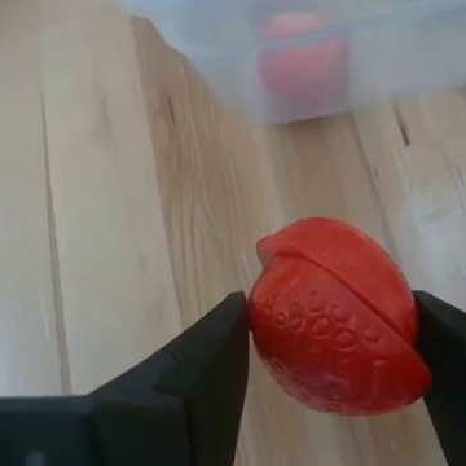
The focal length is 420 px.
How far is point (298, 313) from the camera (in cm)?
8.8
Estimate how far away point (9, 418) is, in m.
0.035
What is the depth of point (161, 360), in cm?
6.9
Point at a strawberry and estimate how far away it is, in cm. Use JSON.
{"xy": [335, 315], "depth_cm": 8.5}
